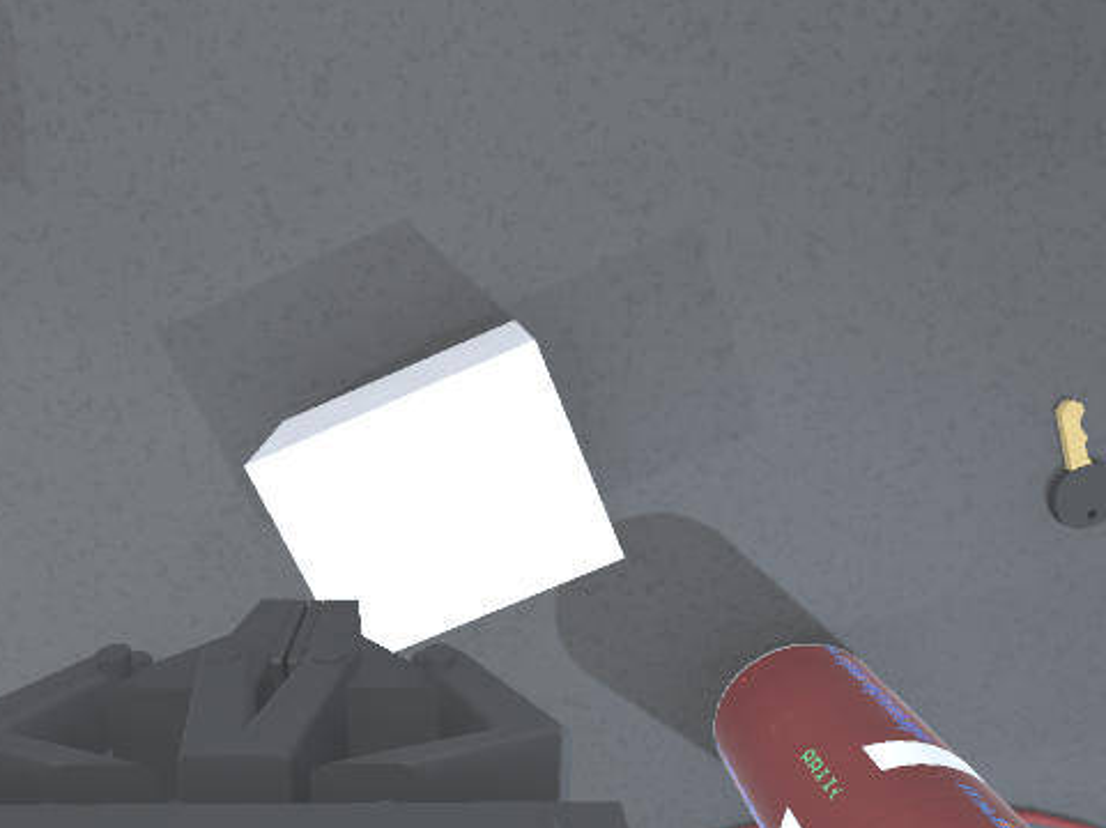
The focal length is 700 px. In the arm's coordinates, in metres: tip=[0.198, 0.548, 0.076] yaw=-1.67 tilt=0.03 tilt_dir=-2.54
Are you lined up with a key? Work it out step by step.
Key: pixel (1079, 479)
Going straight down, the gripper lands at: (367, 477)
Error right in the picture ≈ 0.280 m
Error up in the picture ≈ -0.020 m
Picture right, in the arm's axes = (cos(yaw), sin(yaw)) = (cos(-1.67), sin(-1.67)) = (-0.099, -0.995)
Picture up, in the arm's axes = (-sin(yaw), cos(yaw)) = (0.995, -0.099)
Move = error right × picture right + error up × picture up = 0.280 × (-0.099, -0.995) + (-0.020) × (0.995, -0.099) = (-0.048, -0.277) m
New position = tip + move = (0.198, 0.548) + (-0.048, -0.277) = (0.150, 0.271) m
Length of the move = √((-0.048)² + (-0.277)²) = 0.281 m
Lined up (within 0.02 m)? 0.281 ≥ 0.02, so no
